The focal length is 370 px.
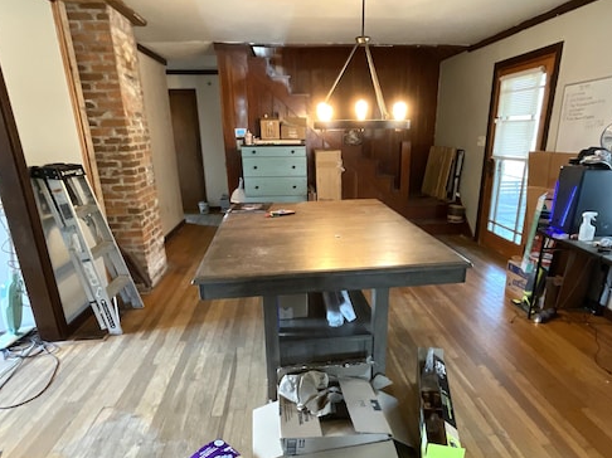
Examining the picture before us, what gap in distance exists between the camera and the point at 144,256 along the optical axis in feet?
11.6

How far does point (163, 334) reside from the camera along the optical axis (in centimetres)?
277

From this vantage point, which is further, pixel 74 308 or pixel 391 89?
pixel 391 89

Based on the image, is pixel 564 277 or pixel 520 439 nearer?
pixel 520 439

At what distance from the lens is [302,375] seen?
177 cm

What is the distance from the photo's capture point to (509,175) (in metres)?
4.12

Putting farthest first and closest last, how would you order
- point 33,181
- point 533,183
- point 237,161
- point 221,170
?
point 221,170 → point 237,161 → point 533,183 → point 33,181

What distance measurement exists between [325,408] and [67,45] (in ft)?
10.9

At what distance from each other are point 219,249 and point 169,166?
3989 millimetres

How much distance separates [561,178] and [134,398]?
3148mm

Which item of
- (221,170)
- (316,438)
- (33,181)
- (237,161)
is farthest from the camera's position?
(221,170)

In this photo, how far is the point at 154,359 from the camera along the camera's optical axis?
245 centimetres

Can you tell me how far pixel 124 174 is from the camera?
11.2 ft

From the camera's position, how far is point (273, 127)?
197 inches

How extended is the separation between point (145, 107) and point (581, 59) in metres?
4.25

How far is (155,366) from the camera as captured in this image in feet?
7.76

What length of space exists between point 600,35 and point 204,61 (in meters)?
5.04

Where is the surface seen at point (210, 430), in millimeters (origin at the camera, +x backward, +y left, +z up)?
(-1807, 472, -1012)

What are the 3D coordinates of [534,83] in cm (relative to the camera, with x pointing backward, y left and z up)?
(-364, -230, 146)

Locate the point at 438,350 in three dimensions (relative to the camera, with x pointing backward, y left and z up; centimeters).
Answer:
(-198, -75, -68)

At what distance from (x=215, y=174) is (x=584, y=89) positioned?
551cm

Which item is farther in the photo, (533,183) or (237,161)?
(237,161)

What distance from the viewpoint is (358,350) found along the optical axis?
1.99m
